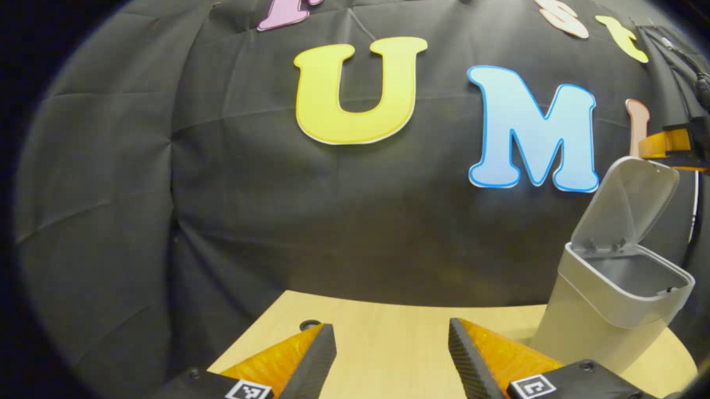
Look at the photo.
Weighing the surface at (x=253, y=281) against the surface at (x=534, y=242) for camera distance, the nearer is the surface at (x=534, y=242).
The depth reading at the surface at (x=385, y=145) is 58.5 cm.
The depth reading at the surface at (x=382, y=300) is 63.3 cm.
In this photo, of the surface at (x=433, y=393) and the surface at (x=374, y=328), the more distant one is the surface at (x=374, y=328).
